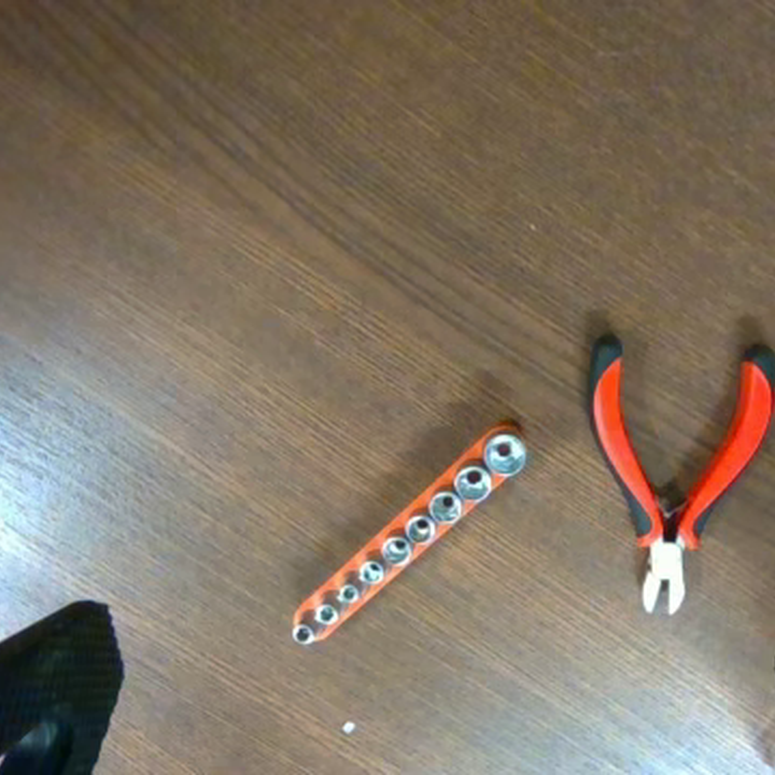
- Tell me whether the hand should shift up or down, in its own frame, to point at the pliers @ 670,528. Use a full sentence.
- In the tool frame, pointing straight at the pliers @ 670,528 requires the gripper to move down.
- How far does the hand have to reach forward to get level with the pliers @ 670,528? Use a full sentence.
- In the pointing direction, the distance still to close between the jaws and the pliers @ 670,528 is 0.151 m.
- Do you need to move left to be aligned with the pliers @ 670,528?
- nope
